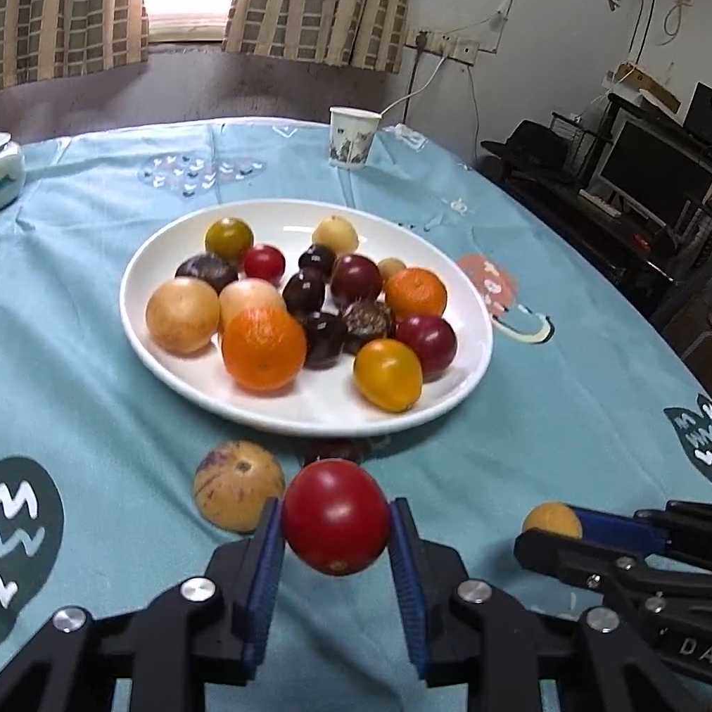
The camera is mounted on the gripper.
Looking at the picture, what's the actual width of the red tomato seen at (335, 517) (millimeters)? Leave out the unit.
29
How far back from the lens is the red tomato seen at (335, 517) (millimeters)? Leave out the unit.
107
Tell me which of the monitor seen at (658, 166) and the paper cup seen at (354, 136) is more distant from the lens.
monitor
Estimate the camera's range to the light-blue patterned cloth seen at (17, 345). Report lengths in millimeters. Leave out the unit.
241
